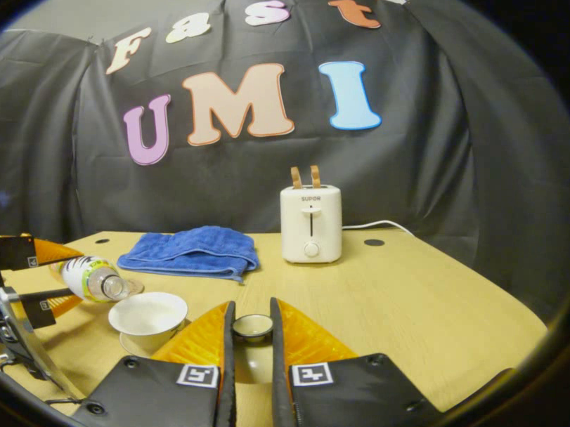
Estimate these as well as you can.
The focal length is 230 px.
If you measured from the camera, would the point at (215, 263) or the point at (243, 171) be closer?
=> The point at (215, 263).
What distance is the point at (329, 351) from the camera at? (Unit: cm)
=> 8 cm.
Please compute the straight-line distance between the point at (247, 91) and the point at (108, 239). (Unit: cm)
=> 81 cm.
Estimate the true distance between the point at (105, 264) and the point at (329, 351). (Unit: cm)
=> 24 cm.
Estimate the true distance between the point at (126, 347) and the point at (243, 171). (Unit: cm)
=> 68 cm.
how far away is the point at (108, 239) from the camera in this shot
(Unit: cm)
=> 64 cm.
Range to the point at (105, 264)? (Unit: cm)
=> 18 cm.
What's the camera's distance to the point at (247, 91)? (Unit: cm)
=> 68 cm.
